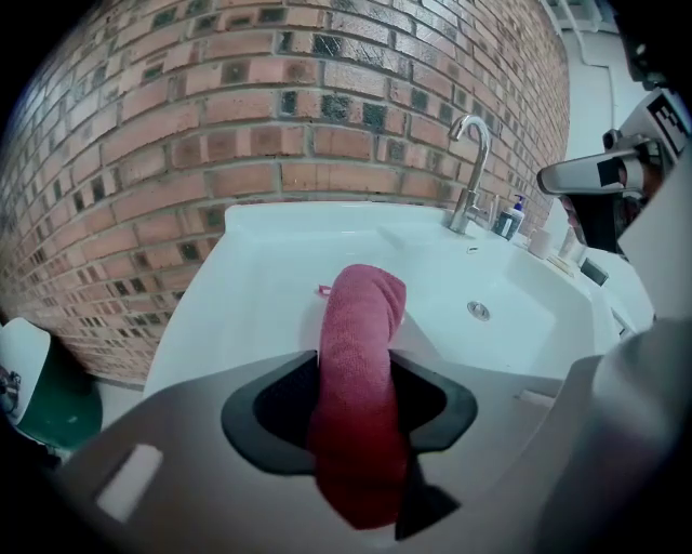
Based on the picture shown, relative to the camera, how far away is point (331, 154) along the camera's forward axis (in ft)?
0.823

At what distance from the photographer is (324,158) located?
0.252m

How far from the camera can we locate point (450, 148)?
298 mm

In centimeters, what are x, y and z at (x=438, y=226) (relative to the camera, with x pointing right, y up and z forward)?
(22.9, 12.1, 37.2)

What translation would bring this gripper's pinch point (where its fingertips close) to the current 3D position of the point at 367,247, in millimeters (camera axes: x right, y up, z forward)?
(26, 101, 169)

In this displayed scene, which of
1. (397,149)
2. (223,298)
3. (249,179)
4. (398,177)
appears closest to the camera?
(223,298)

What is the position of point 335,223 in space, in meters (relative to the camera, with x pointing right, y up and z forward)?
(-0.022, 0.098, 0.304)

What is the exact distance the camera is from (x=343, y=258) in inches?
9.70

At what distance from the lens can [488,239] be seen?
1.226 feet

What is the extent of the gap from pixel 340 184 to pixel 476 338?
428 millimetres

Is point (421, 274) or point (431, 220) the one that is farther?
point (431, 220)

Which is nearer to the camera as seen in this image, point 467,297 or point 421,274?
point 421,274

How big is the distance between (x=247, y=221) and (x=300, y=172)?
0.125 metres

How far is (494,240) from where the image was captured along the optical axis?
0.383 meters

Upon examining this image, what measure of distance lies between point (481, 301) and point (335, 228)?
42.1 cm

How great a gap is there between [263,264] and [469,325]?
426 mm

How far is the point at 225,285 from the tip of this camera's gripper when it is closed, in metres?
0.155

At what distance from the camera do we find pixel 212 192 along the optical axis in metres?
0.218

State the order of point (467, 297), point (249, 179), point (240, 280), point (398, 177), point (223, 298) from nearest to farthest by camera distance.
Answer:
point (223, 298) → point (240, 280) → point (249, 179) → point (398, 177) → point (467, 297)

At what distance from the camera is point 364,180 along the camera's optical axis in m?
0.298

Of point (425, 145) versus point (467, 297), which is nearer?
point (425, 145)

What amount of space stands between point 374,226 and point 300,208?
15.3cm

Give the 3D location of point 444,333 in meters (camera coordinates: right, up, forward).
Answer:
(0.198, -0.121, 0.293)

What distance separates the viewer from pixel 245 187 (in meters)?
0.237

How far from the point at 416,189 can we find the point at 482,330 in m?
0.364

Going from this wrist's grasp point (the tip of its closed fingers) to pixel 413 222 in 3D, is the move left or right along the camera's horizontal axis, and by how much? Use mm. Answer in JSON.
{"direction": "right", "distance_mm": 148}
